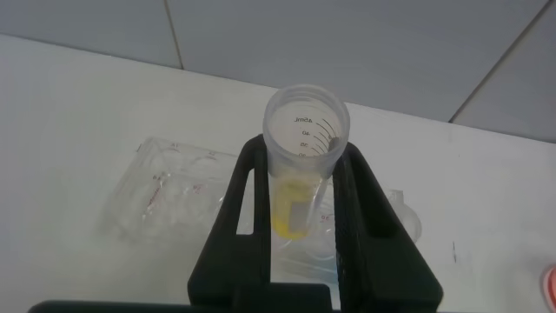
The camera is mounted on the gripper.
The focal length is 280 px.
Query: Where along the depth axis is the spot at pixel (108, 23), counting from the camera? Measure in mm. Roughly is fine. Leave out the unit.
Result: 385
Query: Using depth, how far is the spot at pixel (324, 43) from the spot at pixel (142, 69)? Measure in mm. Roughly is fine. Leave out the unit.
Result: 269
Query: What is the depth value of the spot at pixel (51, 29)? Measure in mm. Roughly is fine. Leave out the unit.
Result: 420
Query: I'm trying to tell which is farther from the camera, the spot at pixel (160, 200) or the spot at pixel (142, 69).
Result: spot at pixel (142, 69)
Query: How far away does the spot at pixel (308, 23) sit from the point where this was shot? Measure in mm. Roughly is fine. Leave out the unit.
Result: 329
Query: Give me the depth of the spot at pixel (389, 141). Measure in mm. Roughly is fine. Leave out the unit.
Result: 370
